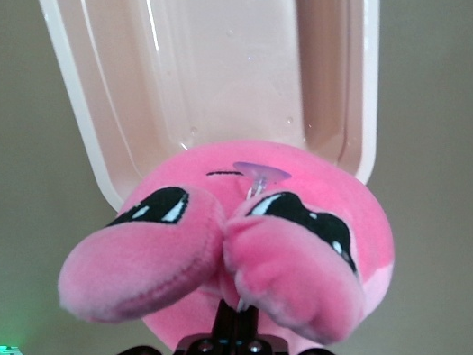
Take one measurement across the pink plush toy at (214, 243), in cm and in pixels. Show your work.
Real size ~ 15.2 cm
Endpoints: (85, 238), (393, 252)
Size in pixels = sqrt((393 - 85)**2 + (252 - 238)**2) = 308 px
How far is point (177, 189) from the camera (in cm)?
15.4
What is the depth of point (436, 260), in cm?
50.2
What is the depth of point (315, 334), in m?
0.124
